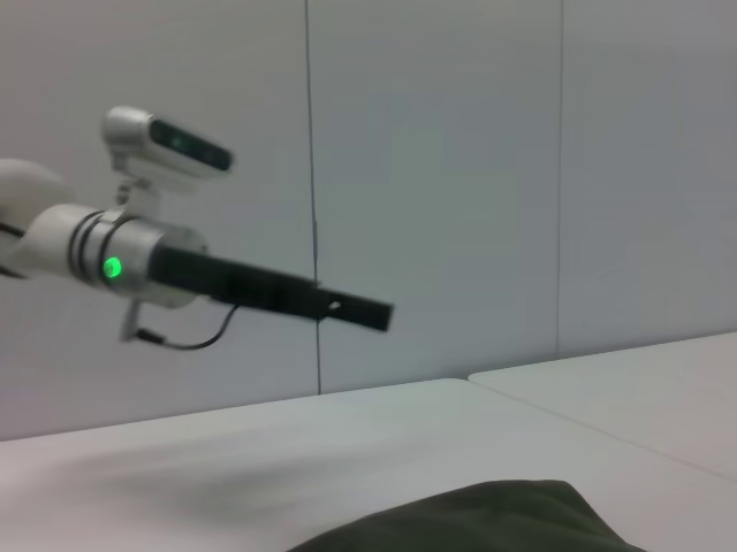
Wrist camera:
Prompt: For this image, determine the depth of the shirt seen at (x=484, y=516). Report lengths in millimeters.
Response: 512 mm.

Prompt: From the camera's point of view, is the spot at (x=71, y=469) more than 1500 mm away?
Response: No.

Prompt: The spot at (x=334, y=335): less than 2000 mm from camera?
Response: Yes.

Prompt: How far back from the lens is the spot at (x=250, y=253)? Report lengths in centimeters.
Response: 84.5 cm.

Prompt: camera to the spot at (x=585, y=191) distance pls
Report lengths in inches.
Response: 42.1 in.

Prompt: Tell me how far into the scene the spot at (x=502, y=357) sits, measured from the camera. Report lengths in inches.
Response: 40.7 in.

